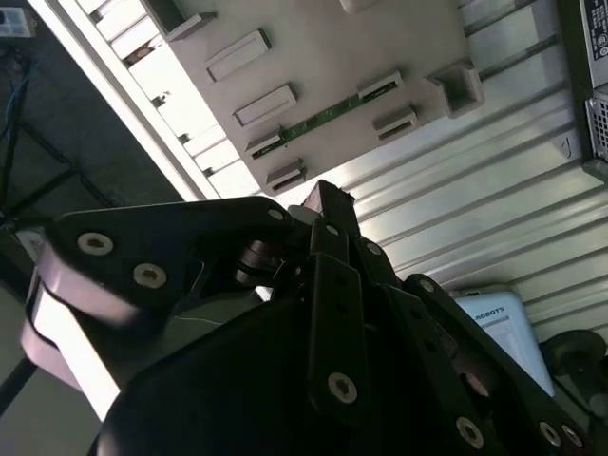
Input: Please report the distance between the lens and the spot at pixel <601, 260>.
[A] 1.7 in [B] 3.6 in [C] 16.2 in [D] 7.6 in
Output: [C]
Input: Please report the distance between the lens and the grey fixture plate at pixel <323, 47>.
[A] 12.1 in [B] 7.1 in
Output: [A]
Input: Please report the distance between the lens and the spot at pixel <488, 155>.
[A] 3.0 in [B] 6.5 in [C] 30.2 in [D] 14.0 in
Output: [D]
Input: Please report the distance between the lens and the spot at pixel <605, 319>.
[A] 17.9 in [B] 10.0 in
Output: [A]
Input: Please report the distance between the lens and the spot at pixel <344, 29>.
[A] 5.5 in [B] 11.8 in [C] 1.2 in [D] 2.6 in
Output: [B]
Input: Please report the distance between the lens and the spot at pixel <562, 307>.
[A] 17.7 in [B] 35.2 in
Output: [A]
